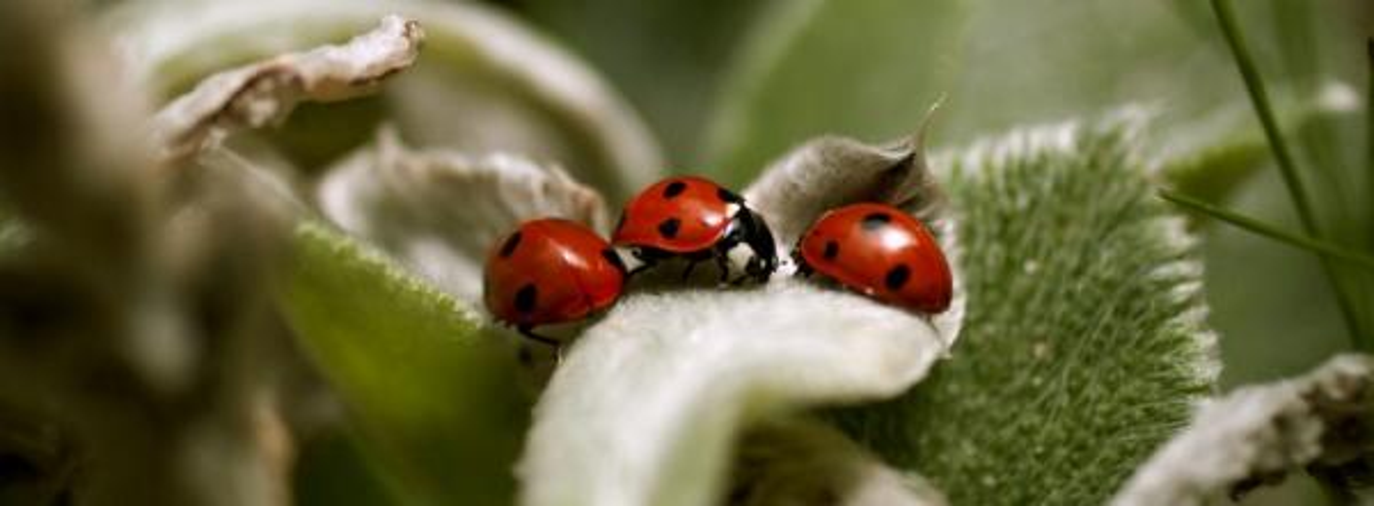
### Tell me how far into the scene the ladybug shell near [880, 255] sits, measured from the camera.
10.2 cm

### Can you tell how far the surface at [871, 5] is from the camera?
12.9 cm

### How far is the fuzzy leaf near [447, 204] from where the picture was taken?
11.4 cm

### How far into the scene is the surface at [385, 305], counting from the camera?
10.0 cm

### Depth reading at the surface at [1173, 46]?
13.4 cm

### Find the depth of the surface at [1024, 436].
10.3 cm

